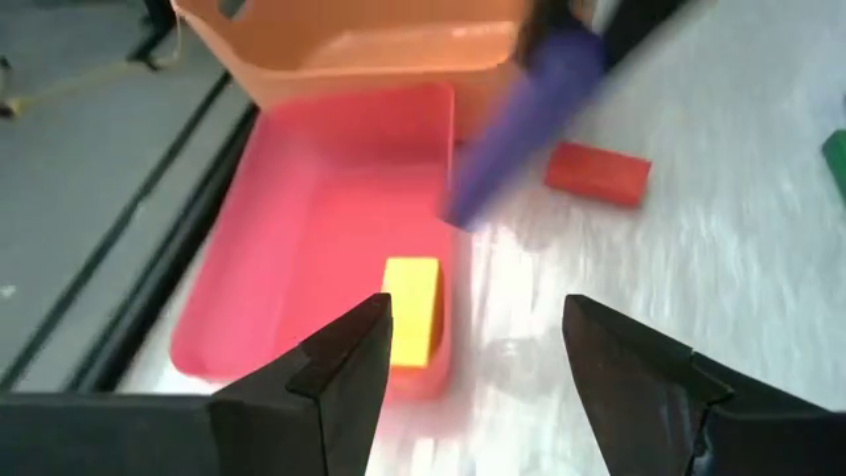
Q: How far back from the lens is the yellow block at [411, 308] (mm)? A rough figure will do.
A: 194
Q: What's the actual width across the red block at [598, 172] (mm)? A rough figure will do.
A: 34
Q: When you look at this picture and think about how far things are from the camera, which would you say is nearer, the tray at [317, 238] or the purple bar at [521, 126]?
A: purple bar
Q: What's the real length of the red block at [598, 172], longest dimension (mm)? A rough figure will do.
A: 60
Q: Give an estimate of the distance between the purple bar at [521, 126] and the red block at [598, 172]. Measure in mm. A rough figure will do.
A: 175
